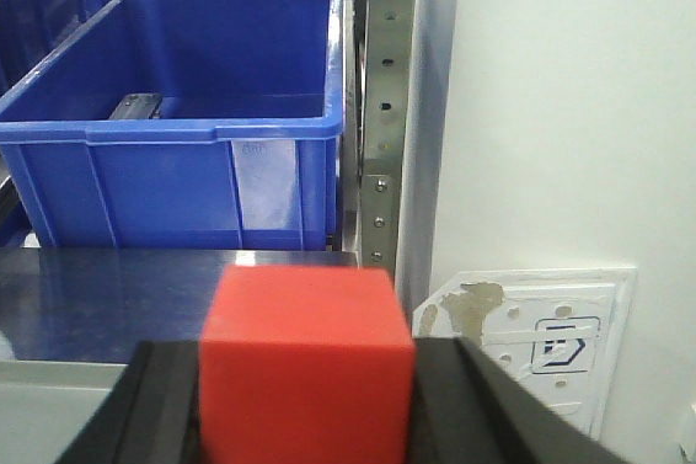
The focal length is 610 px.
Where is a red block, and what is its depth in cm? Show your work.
Position in the image: (309, 350)
Edges: (200, 388), (409, 396)
Size in pixels = sqrt((409 - 200)^2 + (396 - 388)^2) = 209 px
True size: about 3.2 cm
Depth = focal length * true size / size in pixels = 610 * 3.2 / 209 = 9.3 cm
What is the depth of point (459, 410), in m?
0.10
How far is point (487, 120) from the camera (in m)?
0.74
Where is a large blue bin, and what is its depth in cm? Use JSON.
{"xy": [233, 171], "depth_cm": 57.5}
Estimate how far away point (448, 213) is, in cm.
80.0
